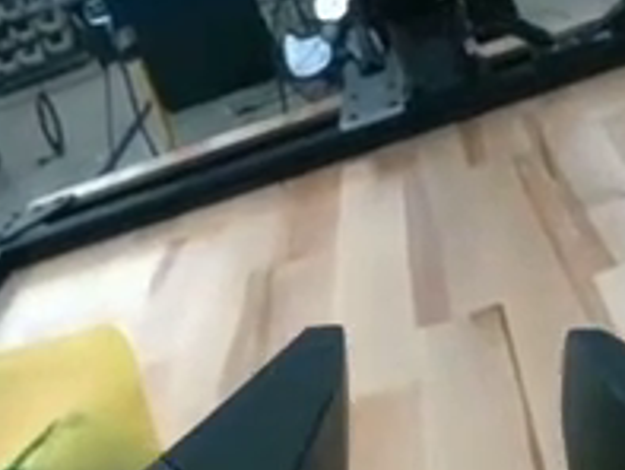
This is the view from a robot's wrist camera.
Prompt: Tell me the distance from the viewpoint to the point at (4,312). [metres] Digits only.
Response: 0.538

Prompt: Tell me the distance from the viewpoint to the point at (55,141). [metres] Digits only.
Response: 3.596

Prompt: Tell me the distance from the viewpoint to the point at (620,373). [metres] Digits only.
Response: 0.092

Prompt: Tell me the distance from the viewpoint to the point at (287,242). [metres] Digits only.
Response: 0.484

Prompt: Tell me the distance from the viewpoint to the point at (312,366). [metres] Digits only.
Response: 0.096

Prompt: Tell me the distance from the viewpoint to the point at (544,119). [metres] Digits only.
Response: 0.496

